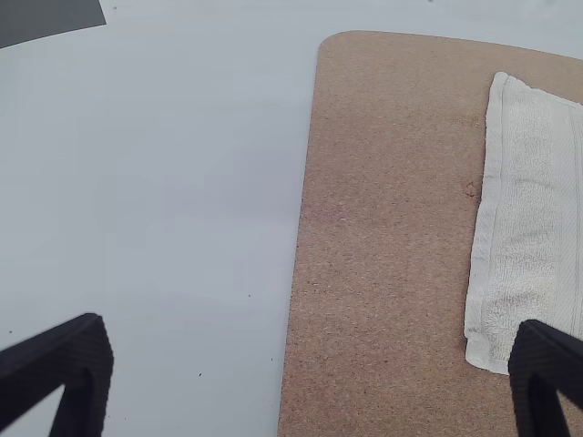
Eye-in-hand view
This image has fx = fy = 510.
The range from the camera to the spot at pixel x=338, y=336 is 294 millimetres.
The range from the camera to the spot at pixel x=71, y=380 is 77 millimetres.
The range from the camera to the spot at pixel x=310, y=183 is 356 millimetres.
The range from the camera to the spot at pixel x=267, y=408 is 275 millimetres.
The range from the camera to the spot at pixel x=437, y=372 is 280 millimetres.
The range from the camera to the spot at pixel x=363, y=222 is 336 millimetres.
